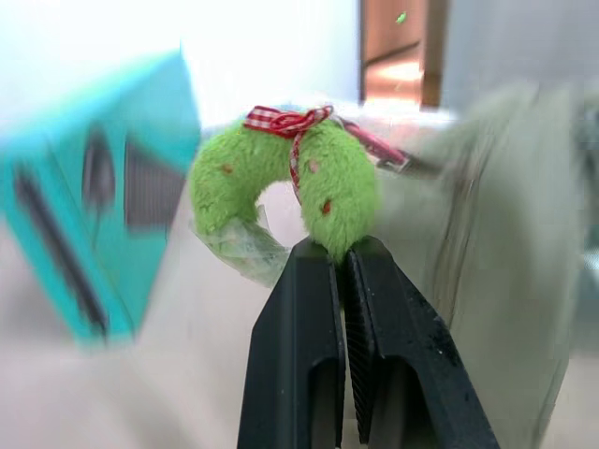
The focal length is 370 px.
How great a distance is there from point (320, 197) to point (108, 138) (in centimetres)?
25.8

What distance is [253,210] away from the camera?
0.115 meters

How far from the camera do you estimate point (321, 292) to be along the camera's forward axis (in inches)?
2.73

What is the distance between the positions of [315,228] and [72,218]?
203 mm

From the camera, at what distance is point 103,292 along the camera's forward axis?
259 millimetres

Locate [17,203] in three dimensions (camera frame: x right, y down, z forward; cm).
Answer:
(-16.7, -1.2, 21.8)

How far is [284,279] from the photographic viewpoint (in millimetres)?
74

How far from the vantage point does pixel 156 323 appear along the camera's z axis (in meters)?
0.287

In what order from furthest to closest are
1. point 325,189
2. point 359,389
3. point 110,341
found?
point 110,341 > point 325,189 > point 359,389

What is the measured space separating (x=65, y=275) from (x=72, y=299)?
0.021 metres

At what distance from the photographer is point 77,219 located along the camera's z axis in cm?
23.4

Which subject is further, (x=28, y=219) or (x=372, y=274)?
(x=28, y=219)

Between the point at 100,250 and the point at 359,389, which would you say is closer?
the point at 359,389

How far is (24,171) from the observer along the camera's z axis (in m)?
0.209

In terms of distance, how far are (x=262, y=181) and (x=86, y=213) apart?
7.41 inches

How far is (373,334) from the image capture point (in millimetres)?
62

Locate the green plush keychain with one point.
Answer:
(285, 183)

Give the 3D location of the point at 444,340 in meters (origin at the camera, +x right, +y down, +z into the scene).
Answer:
(0.024, 0.020, 0.063)
